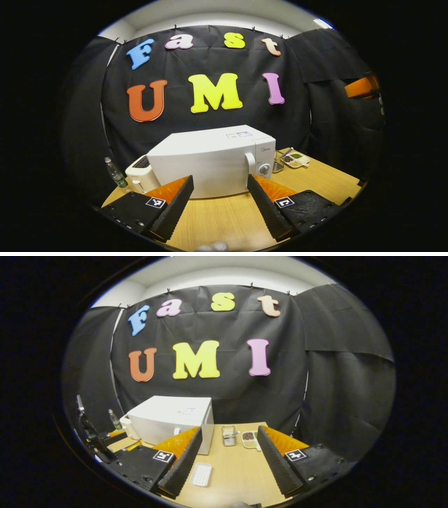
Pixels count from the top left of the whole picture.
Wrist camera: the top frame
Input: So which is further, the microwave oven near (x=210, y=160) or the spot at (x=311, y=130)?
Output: It would be the spot at (x=311, y=130).
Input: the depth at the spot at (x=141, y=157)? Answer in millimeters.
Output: Around 397 millimeters.
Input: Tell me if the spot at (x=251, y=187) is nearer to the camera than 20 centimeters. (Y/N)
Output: Y
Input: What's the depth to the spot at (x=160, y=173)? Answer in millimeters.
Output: Around 272 millimeters.
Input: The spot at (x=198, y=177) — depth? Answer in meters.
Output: 0.295 meters.
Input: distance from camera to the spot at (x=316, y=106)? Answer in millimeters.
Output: Estimated at 670 millimeters.
